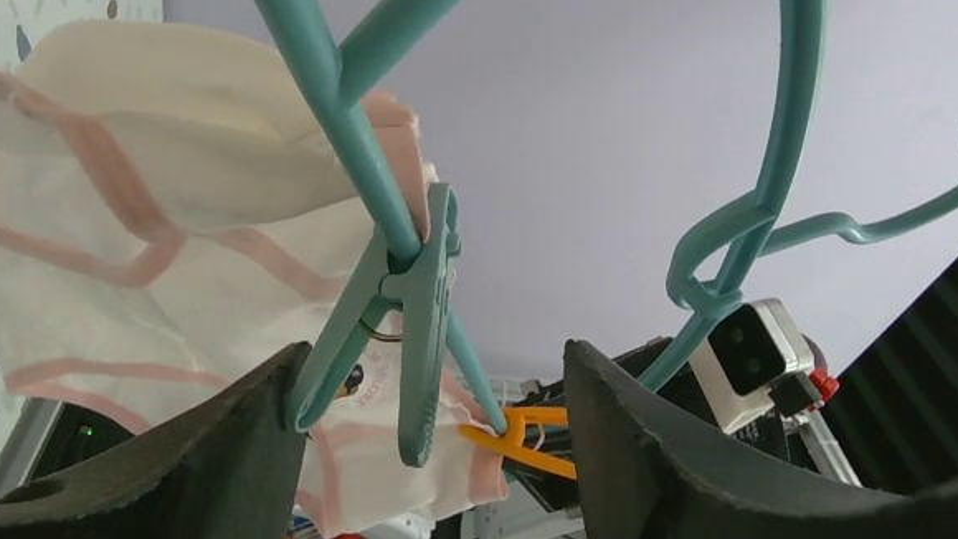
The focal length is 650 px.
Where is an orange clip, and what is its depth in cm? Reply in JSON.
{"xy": [519, 417], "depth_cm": 28.7}
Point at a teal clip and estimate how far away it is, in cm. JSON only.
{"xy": [379, 290], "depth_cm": 13.4}
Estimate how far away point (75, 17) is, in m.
0.372
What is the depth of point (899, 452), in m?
2.334
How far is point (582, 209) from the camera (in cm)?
72.2
